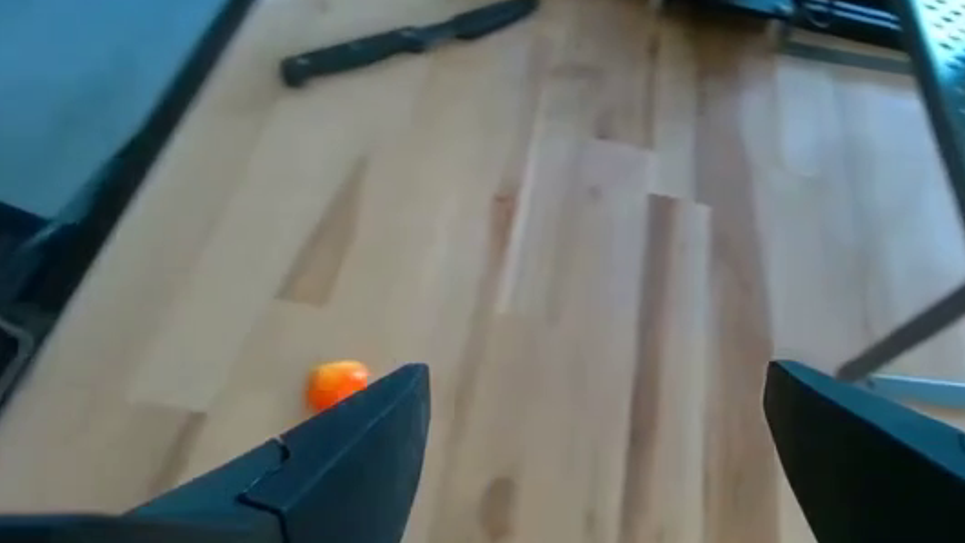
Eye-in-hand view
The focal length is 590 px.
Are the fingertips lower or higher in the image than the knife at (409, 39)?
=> The fingertips are lower in the image.
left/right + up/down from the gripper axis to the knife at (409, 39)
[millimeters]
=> Go 119 mm left and 72 mm up.
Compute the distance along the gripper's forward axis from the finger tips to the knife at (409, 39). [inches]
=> About 15 in along the axis.
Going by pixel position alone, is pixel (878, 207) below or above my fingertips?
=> In the photo, pixel (878, 207) is above the fingertips.
